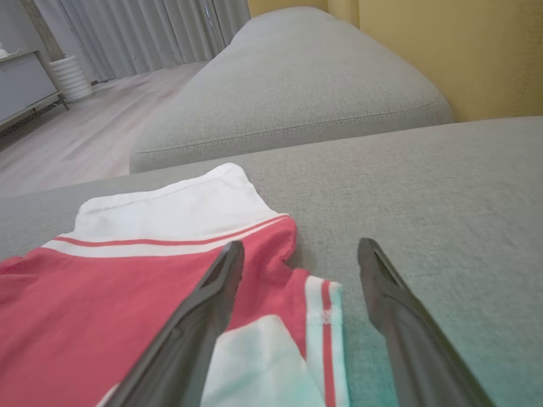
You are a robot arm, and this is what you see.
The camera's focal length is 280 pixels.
Nearer to camera: the spot at pixel x=407, y=185, or the spot at pixel x=157, y=36?
=> It's the spot at pixel x=407, y=185.
Range to the spot at pixel x=398, y=287? In inches, please.
=> Maybe 3.1 inches.
How far is the spot at pixel x=23, y=33 from where the picture was taken? In inches, please.
=> It's 106.8 inches away.
